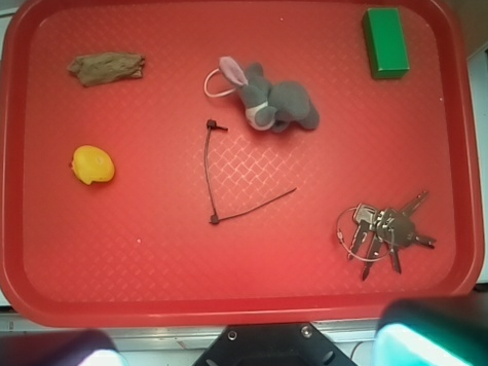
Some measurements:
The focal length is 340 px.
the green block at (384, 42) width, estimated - 4 centimetres
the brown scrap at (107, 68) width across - 3 centimetres
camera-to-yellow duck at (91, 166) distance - 27 centimetres
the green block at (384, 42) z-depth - 30 centimetres
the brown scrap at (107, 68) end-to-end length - 7 centimetres
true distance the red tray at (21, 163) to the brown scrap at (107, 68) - 11 centimetres
